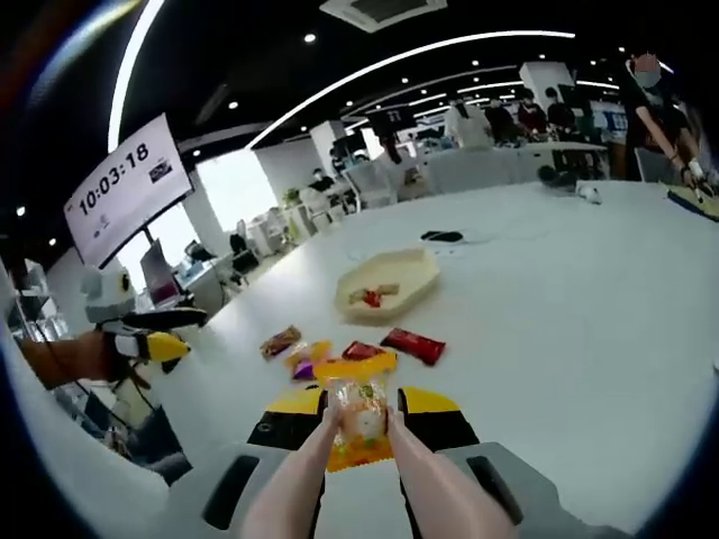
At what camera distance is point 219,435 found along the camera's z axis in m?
0.257

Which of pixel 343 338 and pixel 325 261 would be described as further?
pixel 325 261

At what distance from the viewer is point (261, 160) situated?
515.7cm

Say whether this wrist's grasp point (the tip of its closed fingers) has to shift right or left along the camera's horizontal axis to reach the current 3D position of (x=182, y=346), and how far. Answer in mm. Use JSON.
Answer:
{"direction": "left", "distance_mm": 186}

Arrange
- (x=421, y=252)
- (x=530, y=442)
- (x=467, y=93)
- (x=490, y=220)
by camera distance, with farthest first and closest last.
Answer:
(x=467, y=93) → (x=490, y=220) → (x=421, y=252) → (x=530, y=442)

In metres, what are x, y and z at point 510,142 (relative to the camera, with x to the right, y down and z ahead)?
(1.838, -1.712, 2.204)

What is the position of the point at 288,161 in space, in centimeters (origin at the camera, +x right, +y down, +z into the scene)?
(-209.1, -322.7, 574.9)

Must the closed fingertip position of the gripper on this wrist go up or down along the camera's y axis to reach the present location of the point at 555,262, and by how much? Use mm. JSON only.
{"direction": "up", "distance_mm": 84}

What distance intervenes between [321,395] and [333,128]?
7.102 m

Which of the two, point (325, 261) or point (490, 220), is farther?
point (325, 261)

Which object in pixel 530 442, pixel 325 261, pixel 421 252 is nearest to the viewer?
pixel 530 442

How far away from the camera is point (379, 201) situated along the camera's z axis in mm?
2295

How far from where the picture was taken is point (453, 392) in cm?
22.7

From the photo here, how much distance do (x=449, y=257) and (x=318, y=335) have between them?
1.024ft

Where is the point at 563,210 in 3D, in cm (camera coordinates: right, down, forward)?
(55.4, -18.9, 46.8)

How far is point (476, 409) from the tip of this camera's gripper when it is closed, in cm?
14.7

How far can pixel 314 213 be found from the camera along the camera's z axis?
372.9cm

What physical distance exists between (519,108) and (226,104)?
4815 mm

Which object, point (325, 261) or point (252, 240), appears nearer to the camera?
point (325, 261)

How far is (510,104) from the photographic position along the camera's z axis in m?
3.723

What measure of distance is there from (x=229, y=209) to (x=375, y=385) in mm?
5668

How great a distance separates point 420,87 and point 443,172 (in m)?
5.437

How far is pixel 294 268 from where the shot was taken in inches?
31.54

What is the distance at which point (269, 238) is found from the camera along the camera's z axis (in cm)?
456.2

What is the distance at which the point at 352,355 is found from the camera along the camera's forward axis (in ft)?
1.070

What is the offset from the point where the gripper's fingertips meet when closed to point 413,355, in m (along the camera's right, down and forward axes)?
(0.054, 0.047, 0.170)

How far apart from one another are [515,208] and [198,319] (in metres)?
0.814
